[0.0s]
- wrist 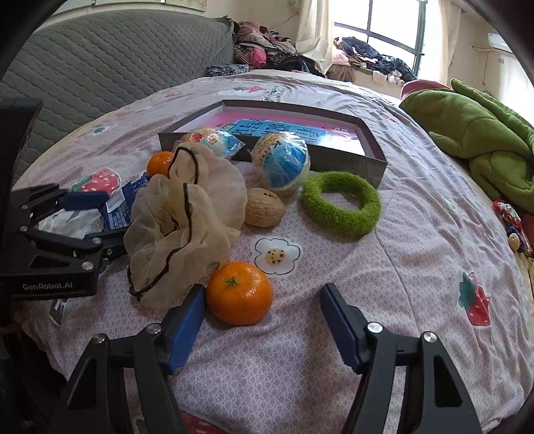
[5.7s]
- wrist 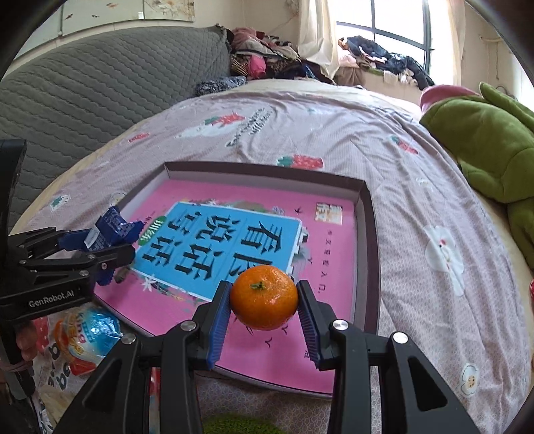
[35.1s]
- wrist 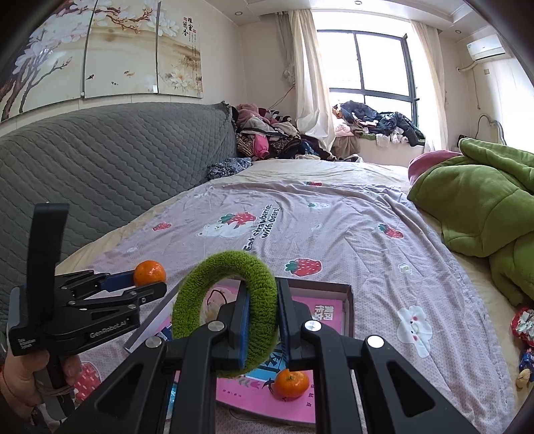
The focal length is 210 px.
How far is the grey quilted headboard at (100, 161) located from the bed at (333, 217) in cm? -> 93.8 cm
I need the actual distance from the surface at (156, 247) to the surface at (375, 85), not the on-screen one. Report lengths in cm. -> 357.8 cm
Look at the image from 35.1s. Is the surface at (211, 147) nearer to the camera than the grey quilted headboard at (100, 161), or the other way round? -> the grey quilted headboard at (100, 161)
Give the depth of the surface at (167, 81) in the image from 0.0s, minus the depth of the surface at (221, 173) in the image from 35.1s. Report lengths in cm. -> -51.7 cm
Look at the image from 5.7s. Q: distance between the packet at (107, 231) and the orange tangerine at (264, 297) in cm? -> 15.0 cm
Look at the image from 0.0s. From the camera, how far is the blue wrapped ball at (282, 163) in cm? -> 14.8 cm
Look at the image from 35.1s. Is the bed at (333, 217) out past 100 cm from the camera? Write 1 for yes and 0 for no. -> 0
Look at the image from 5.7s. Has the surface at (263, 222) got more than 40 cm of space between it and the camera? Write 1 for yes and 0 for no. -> 0
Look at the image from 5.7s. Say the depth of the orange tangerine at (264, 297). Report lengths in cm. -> 9.8 cm
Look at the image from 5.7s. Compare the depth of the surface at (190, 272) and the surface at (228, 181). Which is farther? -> the surface at (228, 181)
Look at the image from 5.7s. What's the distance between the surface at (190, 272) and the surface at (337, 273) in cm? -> 13.2 cm
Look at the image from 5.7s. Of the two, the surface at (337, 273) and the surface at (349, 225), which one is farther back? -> the surface at (349, 225)
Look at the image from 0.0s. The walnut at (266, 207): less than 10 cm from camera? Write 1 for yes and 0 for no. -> 0
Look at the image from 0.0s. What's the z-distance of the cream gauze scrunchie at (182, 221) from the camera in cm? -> 11.1 cm
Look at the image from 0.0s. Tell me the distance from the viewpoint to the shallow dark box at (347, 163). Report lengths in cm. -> 20.6 cm
